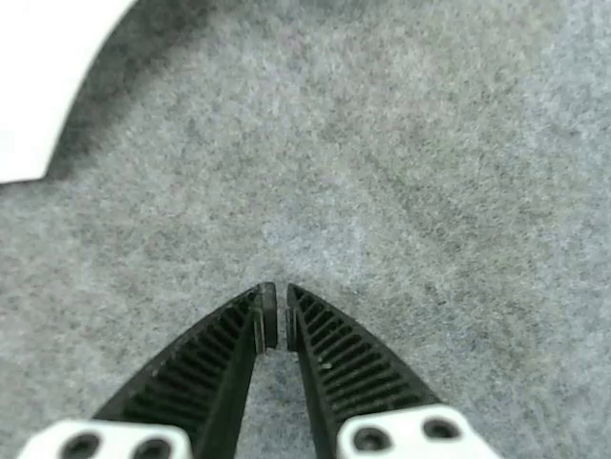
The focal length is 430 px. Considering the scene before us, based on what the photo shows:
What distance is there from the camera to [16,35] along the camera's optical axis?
10.3cm

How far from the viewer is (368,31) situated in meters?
0.130

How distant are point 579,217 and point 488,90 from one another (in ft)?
0.174

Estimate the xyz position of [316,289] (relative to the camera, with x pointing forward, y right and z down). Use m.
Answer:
(0.134, 0.006, 0.020)

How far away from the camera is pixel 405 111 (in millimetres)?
133

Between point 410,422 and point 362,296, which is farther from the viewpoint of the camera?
point 362,296

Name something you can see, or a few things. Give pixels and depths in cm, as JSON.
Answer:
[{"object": "white shirt", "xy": [48, 76], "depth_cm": 10.4}]

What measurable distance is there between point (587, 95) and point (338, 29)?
85 mm

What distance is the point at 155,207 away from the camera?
125mm

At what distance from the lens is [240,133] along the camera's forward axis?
0.416 feet

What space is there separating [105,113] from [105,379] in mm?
76

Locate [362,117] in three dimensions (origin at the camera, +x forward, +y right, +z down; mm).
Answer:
(131, 20, -33)

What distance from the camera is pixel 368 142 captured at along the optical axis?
13.2 cm

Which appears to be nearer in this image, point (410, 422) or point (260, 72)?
point (410, 422)

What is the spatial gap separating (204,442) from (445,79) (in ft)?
0.388

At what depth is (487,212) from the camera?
140mm

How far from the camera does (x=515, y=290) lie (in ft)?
0.471

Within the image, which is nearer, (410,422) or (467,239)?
(410,422)
